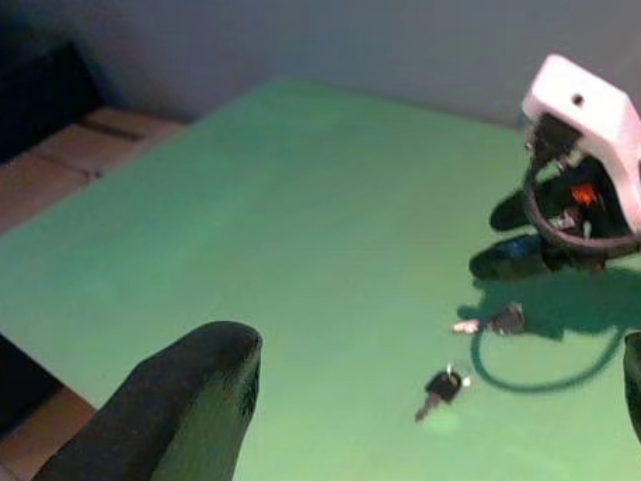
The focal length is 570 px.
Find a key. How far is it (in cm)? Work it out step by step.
Pixel: (443, 386)
Opposite edges: (418, 410), (457, 374)
Apparent span = sqrt((457 - 418)^2 + (410 - 374)^2) = 53 px
Actual span ≈ 3.6 cm
Distance from the camera = focal length * actual span / apparent span = 570 * 3.6 / 53 = 38.7 cm
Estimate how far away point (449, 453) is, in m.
0.35
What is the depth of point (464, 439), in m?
0.35
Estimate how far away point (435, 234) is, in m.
0.49
